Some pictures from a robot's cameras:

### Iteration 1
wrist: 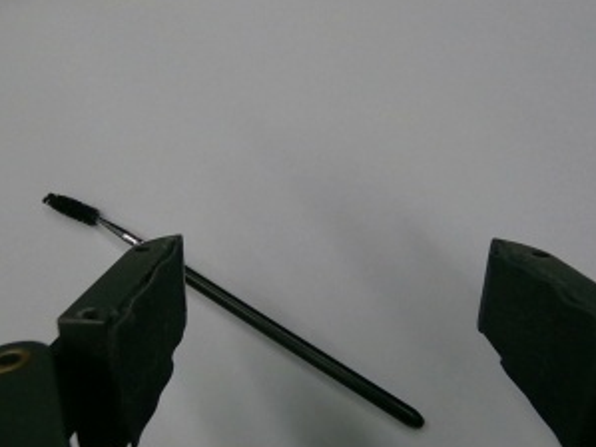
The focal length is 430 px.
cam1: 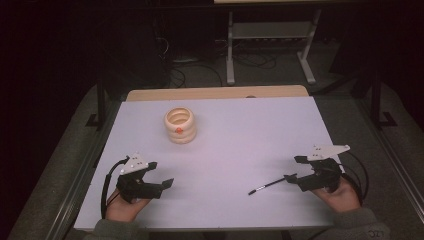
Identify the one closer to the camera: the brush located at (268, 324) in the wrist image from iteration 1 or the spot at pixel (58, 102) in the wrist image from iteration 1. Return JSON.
{"value": "brush located at (268, 324) in the wrist image from iteration 1"}

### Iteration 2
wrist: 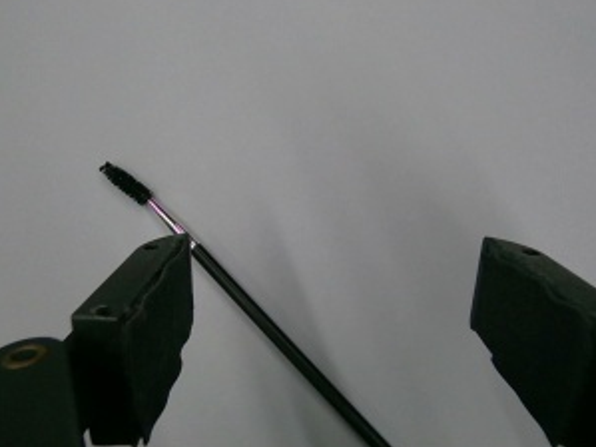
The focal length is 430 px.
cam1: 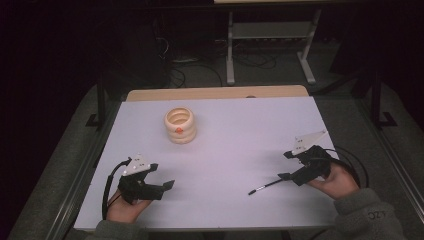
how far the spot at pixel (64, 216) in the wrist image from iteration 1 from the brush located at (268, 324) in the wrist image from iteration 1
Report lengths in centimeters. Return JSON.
{"value_cm": 10.1}
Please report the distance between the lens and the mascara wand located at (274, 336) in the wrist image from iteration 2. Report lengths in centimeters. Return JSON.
{"value_cm": 16.4}
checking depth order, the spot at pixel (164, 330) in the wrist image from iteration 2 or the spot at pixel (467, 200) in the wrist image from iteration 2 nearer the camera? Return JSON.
{"value": "spot at pixel (164, 330) in the wrist image from iteration 2"}
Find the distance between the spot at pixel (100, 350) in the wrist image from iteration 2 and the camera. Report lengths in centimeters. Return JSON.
{"value_cm": 6.6}
